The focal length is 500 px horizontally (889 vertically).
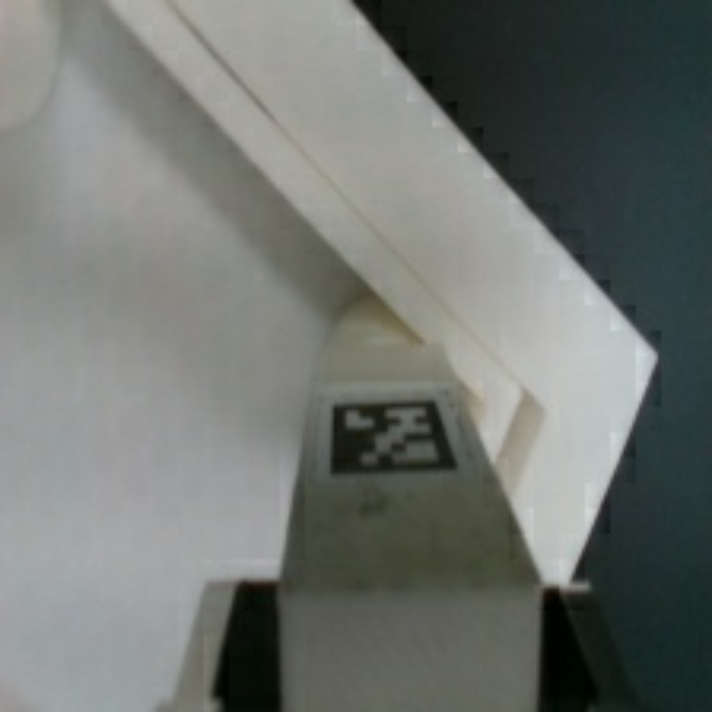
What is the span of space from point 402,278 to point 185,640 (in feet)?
0.323

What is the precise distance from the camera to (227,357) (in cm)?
14.7

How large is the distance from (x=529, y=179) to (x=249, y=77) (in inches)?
3.13

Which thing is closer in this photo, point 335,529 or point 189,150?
point 335,529

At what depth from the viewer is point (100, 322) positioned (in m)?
0.144

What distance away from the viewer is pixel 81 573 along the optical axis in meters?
0.155

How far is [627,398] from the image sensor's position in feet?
0.406

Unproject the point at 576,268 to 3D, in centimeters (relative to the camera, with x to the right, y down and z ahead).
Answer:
(5.1, -1.1, 11.9)

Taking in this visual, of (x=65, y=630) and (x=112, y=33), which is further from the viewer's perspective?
(x=65, y=630)

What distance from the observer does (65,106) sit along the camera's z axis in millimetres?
135

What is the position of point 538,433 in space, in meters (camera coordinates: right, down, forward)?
(0.044, 0.012, 0.124)

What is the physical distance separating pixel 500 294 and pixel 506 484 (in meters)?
0.029

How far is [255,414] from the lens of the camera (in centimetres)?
14.9

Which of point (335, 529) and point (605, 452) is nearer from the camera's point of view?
point (335, 529)

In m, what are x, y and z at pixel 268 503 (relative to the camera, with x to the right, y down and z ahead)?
(-0.028, 0.026, 0.153)

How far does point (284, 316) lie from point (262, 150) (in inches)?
1.50

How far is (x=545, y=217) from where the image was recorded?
0.474 feet

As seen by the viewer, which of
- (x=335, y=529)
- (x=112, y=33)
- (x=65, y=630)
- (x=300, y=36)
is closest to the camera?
(x=335, y=529)

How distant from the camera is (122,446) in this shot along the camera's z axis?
0.150 m

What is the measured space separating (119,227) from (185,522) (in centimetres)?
5.3

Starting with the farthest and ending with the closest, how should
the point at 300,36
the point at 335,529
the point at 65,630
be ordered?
the point at 65,630, the point at 300,36, the point at 335,529

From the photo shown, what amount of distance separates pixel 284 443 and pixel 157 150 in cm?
5.8

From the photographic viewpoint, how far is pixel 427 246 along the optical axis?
0.116 metres
